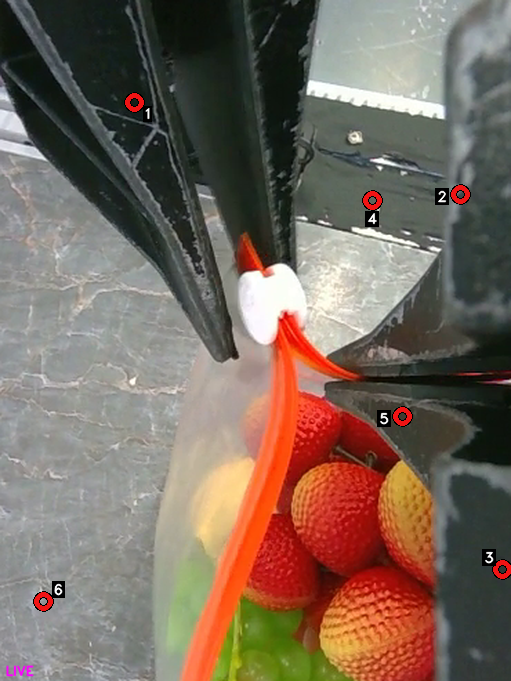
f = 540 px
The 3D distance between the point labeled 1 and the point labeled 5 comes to 70 mm.
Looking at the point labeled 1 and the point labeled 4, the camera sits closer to the point labeled 1.
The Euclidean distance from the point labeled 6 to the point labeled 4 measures 345 mm.
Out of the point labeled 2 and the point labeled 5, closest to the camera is the point labeled 2.
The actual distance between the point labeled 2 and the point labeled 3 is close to 23 mm.
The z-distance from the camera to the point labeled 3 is 30 mm.
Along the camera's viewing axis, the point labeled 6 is 316 mm out.
